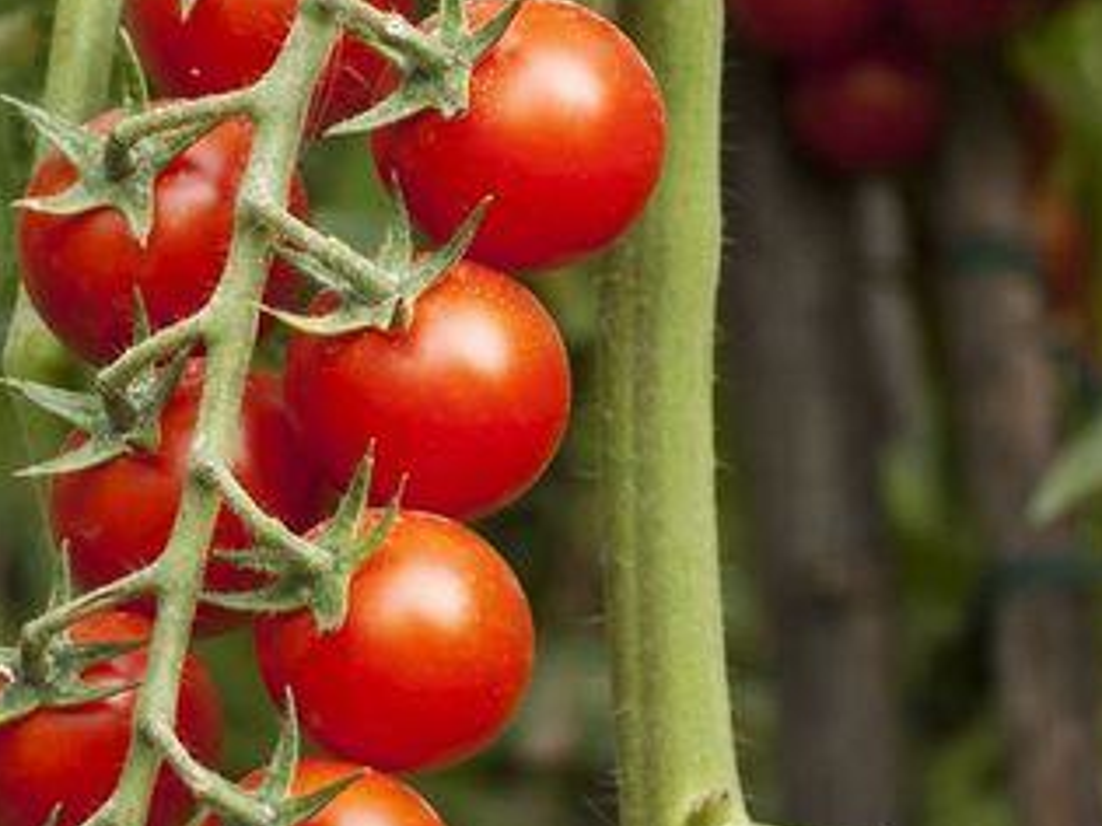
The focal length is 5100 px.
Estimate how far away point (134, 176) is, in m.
0.488
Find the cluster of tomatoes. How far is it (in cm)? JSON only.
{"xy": [351, 673], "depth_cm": 48.5}
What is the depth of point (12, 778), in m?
0.497
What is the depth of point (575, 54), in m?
0.498
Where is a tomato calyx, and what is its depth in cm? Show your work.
Position in the image: (365, 274)
Opposite edges: (278, 309), (467, 253)
Apparent size = sqrt((467 - 278)^2 + (309 - 253)^2) = 197 px
Physical size: about 1.9 cm
Distance from the camera = focal length * physical size / apparent size = 5100 * 1.9 / 197 = 49.2 cm
